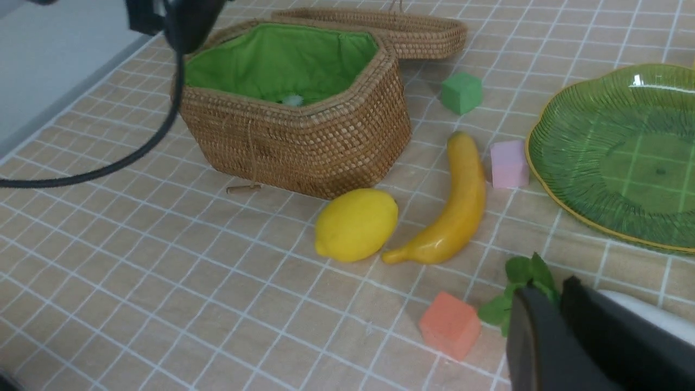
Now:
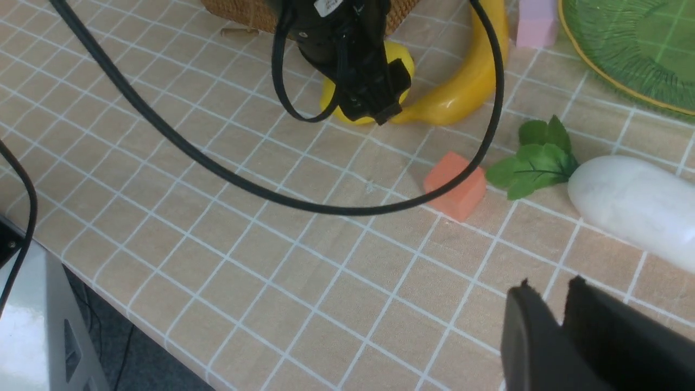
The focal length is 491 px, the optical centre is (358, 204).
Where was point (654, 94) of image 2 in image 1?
[625, 225]
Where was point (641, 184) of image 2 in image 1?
hidden
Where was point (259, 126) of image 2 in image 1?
[261, 272]
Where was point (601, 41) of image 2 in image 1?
[569, 179]
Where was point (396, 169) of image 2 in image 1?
[393, 309]
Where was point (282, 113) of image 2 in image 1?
[283, 258]
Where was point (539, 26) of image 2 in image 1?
[512, 170]
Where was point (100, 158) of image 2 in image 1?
[109, 314]
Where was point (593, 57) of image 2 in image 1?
[564, 194]
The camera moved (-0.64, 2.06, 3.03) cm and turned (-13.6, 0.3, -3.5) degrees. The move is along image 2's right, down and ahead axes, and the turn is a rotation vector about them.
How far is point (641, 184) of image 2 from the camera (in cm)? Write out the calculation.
Match in image 1: hidden, so can't triangulate
Estimated depth: about 33.5 cm
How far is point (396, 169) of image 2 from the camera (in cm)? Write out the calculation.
Match in image 1: (393, 309)
Lens distortion: small
Without the rotation = (393, 309) rotated by (13.6, -0.3, 3.5) degrees = (387, 193)
Parallax in y = 193 - 169 = 24 px
Pixels from centre = 193 - 204 = -11 px
Depth = (focal length * move down - pixels from centre * move ahead) / parallax = (491 * 2.06 - (-11) * 3.03) / 24 = (1011.46 - (-33.33)) / 24 = 1044.79 / 24 = 43.5 cm
